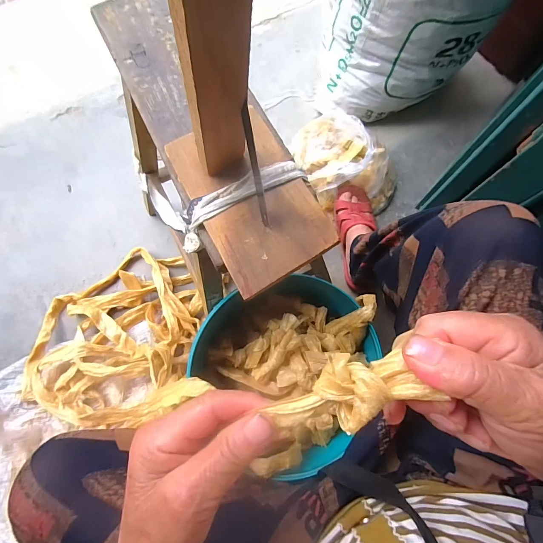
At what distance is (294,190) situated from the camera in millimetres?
306

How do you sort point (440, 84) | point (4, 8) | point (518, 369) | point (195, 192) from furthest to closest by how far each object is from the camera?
point (4, 8), point (440, 84), point (195, 192), point (518, 369)

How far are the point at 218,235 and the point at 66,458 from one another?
0.278m

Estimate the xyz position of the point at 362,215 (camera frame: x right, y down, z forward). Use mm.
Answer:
(203, -125, 723)

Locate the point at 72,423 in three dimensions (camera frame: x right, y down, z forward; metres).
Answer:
(-0.362, 0.275, 0.590)

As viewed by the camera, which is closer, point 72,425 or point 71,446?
point 71,446

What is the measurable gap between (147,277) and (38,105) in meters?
0.595

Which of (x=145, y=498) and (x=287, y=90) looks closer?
(x=145, y=498)

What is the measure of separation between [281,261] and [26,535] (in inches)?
13.60

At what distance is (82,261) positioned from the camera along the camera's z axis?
2.459 feet

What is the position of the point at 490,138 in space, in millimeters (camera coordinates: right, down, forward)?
(305, -184, 452)

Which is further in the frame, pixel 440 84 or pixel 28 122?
pixel 28 122

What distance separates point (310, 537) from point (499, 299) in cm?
28.4

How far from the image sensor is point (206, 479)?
0.559 ft

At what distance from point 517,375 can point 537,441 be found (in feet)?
0.101

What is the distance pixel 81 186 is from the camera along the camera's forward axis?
80.4 centimetres

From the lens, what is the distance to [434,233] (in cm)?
36.3

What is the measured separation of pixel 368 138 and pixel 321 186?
142mm

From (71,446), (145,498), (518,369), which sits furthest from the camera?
(71,446)

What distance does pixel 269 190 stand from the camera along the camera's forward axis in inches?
12.02

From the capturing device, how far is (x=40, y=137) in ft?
2.759

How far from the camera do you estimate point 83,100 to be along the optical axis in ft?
2.844

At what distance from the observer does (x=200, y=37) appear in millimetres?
171
